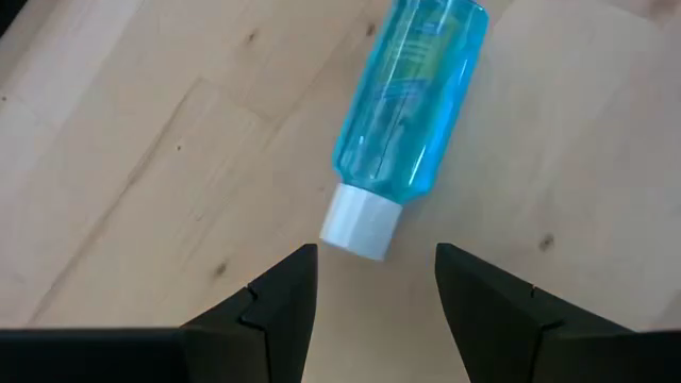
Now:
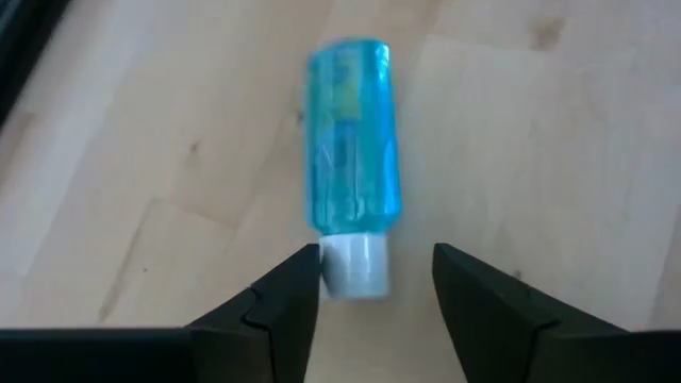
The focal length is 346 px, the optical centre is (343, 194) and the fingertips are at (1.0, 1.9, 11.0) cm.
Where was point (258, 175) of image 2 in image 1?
[310, 81]
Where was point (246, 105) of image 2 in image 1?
[315, 5]
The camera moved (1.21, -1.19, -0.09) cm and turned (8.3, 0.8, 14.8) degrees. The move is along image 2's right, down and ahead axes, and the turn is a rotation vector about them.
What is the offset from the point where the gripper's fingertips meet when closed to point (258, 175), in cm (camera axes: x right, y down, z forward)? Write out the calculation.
Same point in image 1: (310, 81)
Lens distortion: small
Without the rotation = (310, 81) rotated by (-8.3, -0.8, -14.8) degrees = (286, 146)
Shift in y = 146 - 175 = -29 px
Pixels from centre = 146 - 194 = -48 px
Depth = (focal length * move down - pixels from centre * move ahead) / shift = (346 * (-1.19) - (-48) * (-0.09)) / (-29) = (-411.74 - 4.32) / (-29) = -416.06 / (-29) = 14.3 cm
Right of the camera = (x - centre x) * depth / focal length = (258 - 343) * 14.3 / 346 = -3.5 cm
Down from the camera = (y - centre y) * depth / focal length = (175 - 194) * 14.3 / 346 = -0.8 cm
Offset = (right, down, depth) - fingertips = (-3.5, -0.8, 14.3) - (1.0, 1.9, 11.0) = (-4.5, -2.7, 3.3) cm
Between the fingers? no
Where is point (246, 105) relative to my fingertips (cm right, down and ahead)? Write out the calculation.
Same point in image 1: (315, 5)
Lens distortion: small
Without the rotation = (315, 5) rotated by (-8.3, -0.8, -14.8) degrees = (274, 78)
Shift in x = 274 - 246 = 28 px
Pixels from centre = 274 - 343 = -69 px
Depth = (focal length * move right - pixels from centre * move ahead) / shift = (346 * 1.21 - (-69) * (-0.09)) / 28 = (418.66 - 6.21) / 28 = 412.45 / 28 = 14.7 cm
Right of the camera = (x - centre x) * depth / focal length = (246 - 343) * 14.7 / 346 = -4.1 cm
Down from the camera = (y - centre y) * depth / focal length = (105 - 194) * 14.7 / 346 = -3.8 cm
Offset = (right, down, depth) - fingertips = (-4.1, -3.8, 14.7) - (1.0, 1.9, 11.0) = (-5.1, -5.7, 3.7) cm
Between the fingers? no
